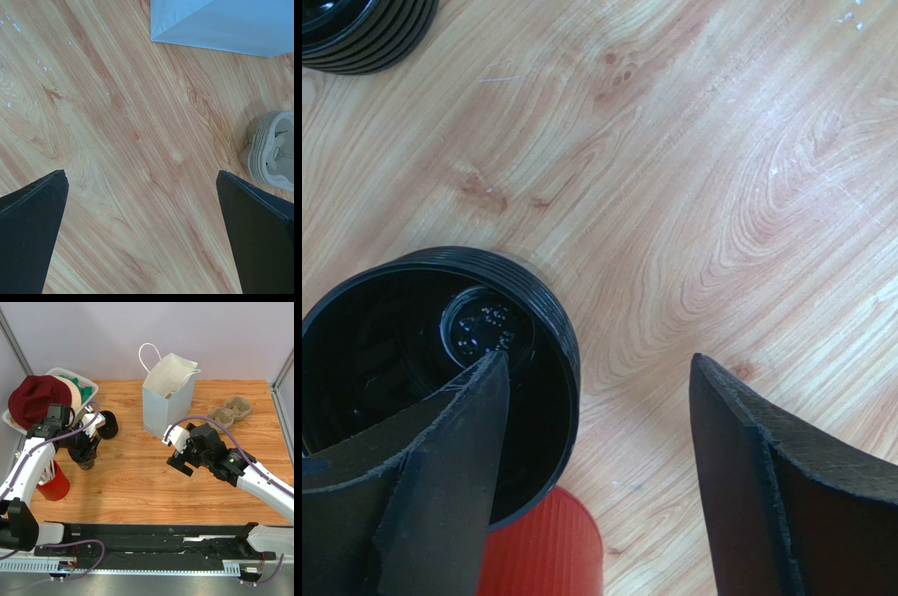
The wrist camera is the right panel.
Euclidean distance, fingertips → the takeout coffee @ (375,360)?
About 10.2 centimetres.
